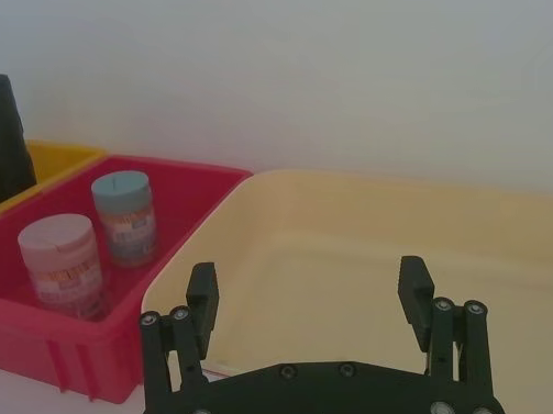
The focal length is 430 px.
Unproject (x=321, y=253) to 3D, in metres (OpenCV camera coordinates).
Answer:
(0.044, 0.045, 0.420)

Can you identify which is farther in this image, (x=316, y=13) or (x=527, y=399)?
(x=316, y=13)

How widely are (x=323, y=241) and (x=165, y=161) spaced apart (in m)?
0.187

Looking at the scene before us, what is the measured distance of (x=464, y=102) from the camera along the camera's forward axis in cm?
36.8

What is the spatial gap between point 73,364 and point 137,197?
150mm

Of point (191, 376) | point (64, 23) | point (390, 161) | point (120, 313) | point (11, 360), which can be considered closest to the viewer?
point (191, 376)

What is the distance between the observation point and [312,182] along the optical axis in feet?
1.343

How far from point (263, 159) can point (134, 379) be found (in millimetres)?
253

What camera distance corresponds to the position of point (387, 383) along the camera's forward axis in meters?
0.111

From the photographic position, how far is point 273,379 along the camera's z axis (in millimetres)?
114

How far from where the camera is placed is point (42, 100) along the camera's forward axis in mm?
534

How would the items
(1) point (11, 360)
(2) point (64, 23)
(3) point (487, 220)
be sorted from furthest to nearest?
(2) point (64, 23), (3) point (487, 220), (1) point (11, 360)

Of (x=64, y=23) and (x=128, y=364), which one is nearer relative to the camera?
(x=128, y=364)

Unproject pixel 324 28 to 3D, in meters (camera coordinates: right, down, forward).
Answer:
(0.043, -0.161, 0.380)

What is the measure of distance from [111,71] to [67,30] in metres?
0.066

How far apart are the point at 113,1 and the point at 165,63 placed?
0.081 meters

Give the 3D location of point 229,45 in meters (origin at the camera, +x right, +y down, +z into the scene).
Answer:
(-0.046, -0.159, 0.420)

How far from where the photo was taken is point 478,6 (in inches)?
13.15

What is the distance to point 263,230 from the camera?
0.433m

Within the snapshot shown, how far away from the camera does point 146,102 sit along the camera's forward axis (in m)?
0.484

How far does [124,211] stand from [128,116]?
0.170 m

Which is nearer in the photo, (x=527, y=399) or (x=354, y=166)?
(x=527, y=399)

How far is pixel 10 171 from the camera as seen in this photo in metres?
0.420
